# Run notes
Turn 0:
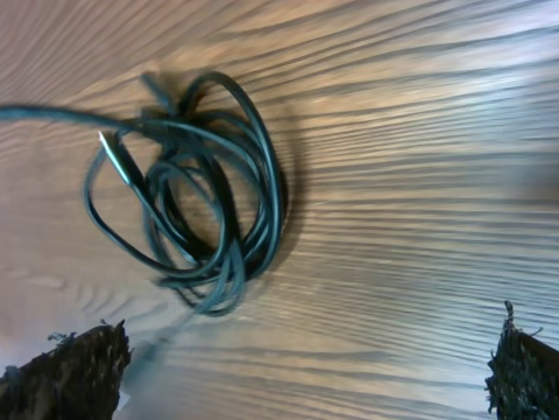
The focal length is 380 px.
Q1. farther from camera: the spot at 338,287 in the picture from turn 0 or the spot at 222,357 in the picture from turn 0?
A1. the spot at 222,357 in the picture from turn 0

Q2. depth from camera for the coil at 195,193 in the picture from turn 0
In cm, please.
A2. 23.4 centimetres

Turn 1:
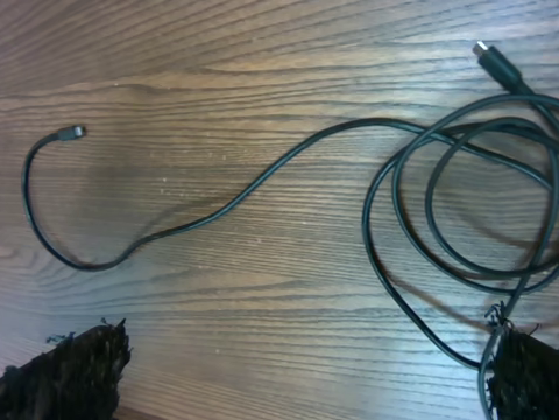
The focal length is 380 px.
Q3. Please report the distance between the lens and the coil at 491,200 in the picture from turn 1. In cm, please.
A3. 21.5 centimetres

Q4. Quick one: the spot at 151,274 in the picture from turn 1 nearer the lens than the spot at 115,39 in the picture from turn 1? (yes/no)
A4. no

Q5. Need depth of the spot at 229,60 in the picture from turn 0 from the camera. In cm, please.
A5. 19.3 centimetres

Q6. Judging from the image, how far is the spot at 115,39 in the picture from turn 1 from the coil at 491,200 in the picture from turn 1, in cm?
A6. 30.4 centimetres

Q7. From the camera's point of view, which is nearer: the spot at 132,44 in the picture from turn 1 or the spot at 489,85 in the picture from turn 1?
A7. the spot at 489,85 in the picture from turn 1

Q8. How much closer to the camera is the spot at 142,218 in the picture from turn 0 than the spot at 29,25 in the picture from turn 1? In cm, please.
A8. 7.0 centimetres

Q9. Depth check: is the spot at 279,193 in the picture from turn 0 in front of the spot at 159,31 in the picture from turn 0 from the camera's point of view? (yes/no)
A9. yes

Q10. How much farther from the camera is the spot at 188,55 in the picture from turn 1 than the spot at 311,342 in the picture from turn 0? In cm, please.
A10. 7.9 centimetres

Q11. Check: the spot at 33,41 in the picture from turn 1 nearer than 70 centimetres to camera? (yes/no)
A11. yes

